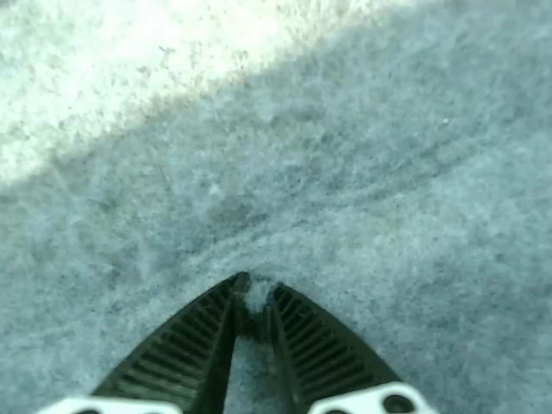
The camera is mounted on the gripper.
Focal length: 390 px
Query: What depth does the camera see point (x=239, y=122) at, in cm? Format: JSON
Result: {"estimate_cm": 11}
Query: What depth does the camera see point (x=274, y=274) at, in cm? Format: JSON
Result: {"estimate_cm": 12}
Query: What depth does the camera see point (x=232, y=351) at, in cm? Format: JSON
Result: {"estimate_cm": 11}
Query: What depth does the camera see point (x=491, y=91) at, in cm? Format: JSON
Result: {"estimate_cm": 10}
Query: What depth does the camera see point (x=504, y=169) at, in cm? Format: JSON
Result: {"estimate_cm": 11}
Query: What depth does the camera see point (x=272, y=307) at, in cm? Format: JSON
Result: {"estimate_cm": 10}
